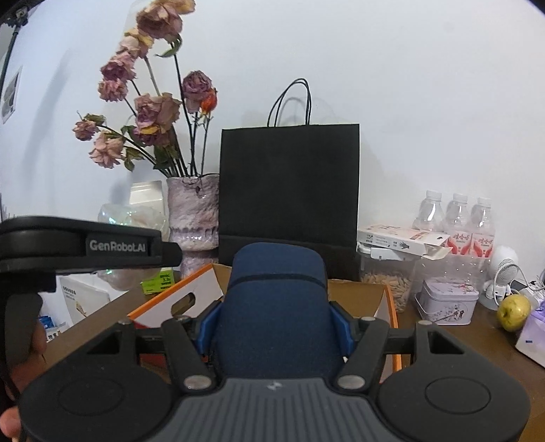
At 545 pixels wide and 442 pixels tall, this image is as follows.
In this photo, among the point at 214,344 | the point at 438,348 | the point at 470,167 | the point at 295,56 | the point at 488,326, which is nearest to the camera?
the point at 438,348

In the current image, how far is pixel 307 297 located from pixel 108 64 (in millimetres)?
463

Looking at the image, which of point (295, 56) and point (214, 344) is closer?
point (214, 344)

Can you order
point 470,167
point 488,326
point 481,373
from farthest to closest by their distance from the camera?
point 470,167 > point 488,326 > point 481,373

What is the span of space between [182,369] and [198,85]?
0.412 meters

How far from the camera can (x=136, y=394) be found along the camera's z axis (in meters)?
0.043

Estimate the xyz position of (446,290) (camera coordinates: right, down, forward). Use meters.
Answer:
(0.300, 0.114, 0.366)

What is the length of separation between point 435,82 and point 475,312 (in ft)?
1.571

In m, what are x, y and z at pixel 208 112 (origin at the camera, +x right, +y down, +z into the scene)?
(-0.088, -0.152, 0.333)

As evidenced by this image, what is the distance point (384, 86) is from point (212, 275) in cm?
51.2

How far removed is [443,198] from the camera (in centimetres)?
45.1

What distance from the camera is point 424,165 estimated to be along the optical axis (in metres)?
0.454

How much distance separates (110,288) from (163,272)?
1.553ft

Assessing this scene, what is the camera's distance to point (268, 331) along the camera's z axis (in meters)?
0.096

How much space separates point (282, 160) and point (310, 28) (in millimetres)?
341

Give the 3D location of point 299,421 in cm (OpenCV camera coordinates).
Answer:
(0.5, 3.9, 3.9)

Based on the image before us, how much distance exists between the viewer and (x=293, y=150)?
419 millimetres

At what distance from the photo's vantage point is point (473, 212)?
42.4 cm

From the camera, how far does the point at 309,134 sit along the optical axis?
1.327ft

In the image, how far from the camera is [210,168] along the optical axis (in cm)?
59.0

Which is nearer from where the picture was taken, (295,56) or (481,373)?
(481,373)

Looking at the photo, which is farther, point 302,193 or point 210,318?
point 302,193

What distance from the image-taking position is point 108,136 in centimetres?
40.2
